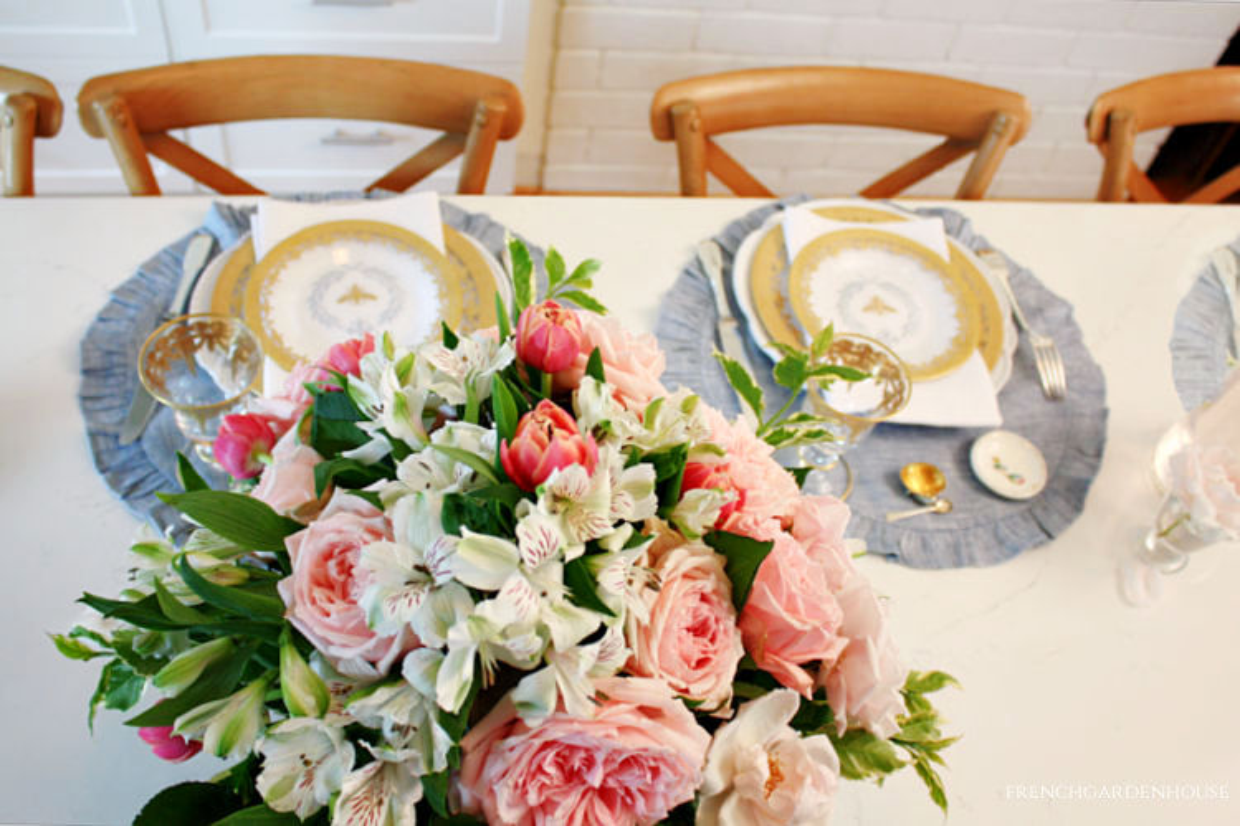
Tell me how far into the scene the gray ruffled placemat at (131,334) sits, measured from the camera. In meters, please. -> Estimated at 0.947 m.
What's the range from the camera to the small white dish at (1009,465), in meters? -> Around 0.967 m.
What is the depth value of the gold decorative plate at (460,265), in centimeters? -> Around 101.9 cm.
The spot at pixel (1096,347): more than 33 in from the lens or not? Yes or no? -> yes
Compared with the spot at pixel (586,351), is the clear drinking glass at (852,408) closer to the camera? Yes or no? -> no
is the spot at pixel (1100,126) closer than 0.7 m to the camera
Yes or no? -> no
